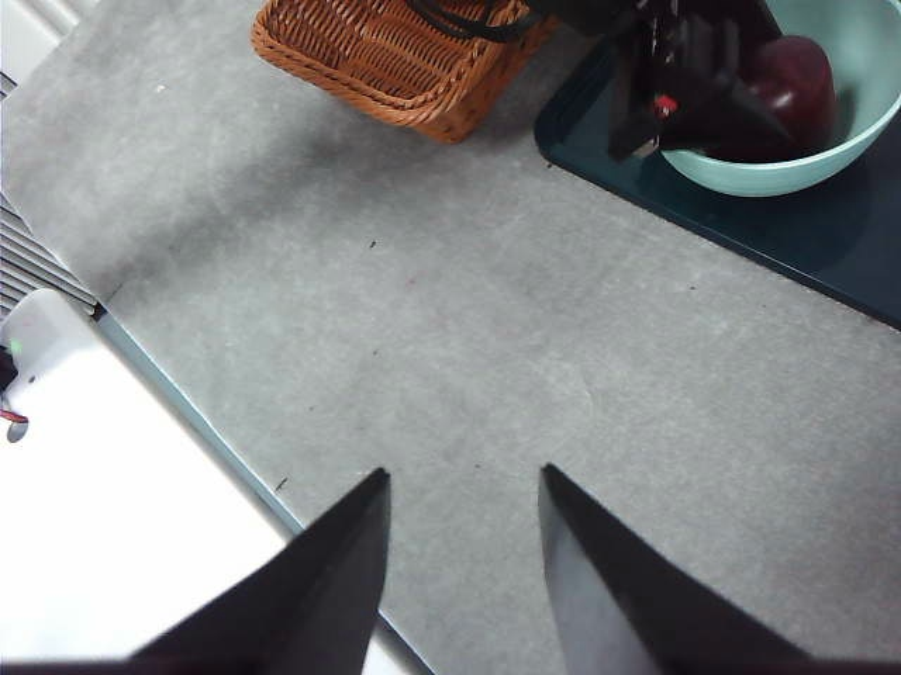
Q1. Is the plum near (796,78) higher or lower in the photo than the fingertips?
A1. higher

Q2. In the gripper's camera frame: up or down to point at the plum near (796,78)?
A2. up

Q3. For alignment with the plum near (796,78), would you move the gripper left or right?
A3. right

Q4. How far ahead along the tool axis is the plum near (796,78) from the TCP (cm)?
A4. about 20.1 cm

